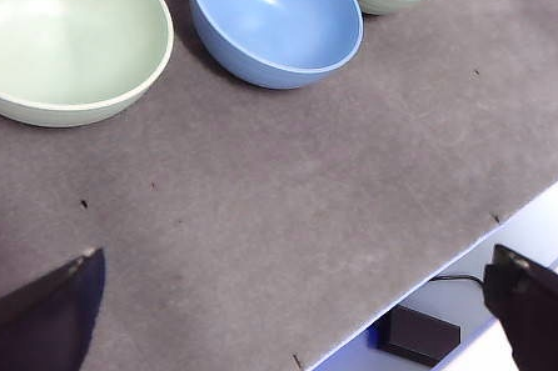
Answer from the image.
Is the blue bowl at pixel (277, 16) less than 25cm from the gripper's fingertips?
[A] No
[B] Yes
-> A
